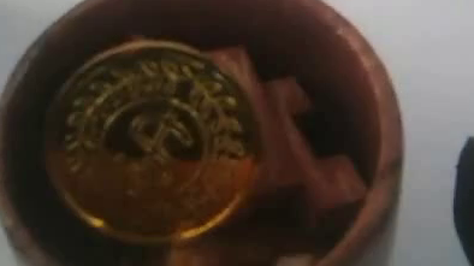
Operator: how far left right up down to get on the low lip seen at (383, 193)
Robot: Right by 2.7 centimetres and up by 1.9 centimetres.
Operator: Tell me the distance from the viewpoint to the low lip seen at (383, 193).
Robot: About 9.4 centimetres.
